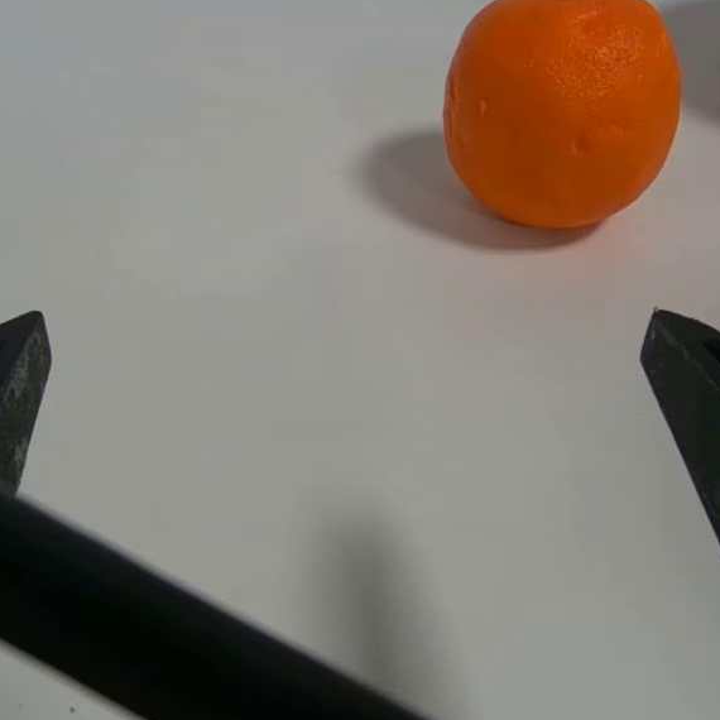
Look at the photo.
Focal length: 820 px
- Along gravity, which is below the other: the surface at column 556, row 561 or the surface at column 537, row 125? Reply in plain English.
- Of the surface at column 556, row 561 and the surface at column 537, row 125, the surface at column 556, row 561 is lower.
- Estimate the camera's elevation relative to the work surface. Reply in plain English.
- The lens's height over the work surface is 0.172 m.
